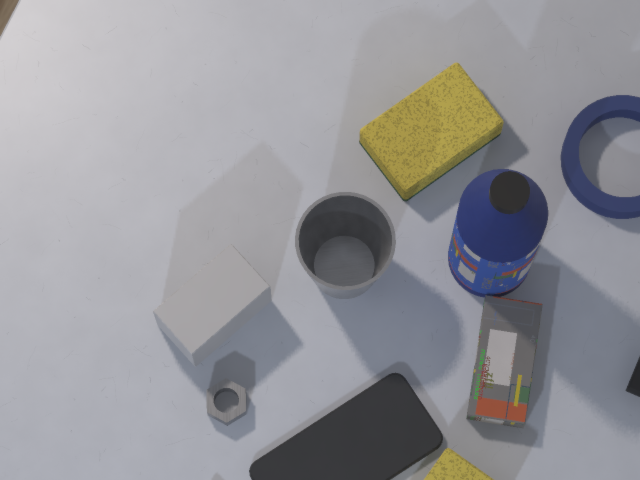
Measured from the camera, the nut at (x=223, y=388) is 1.96 m away.
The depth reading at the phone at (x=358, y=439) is 1.96 m.
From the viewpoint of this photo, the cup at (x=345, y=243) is 2.00 m away.
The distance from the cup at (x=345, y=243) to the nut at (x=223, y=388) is 0.16 m.
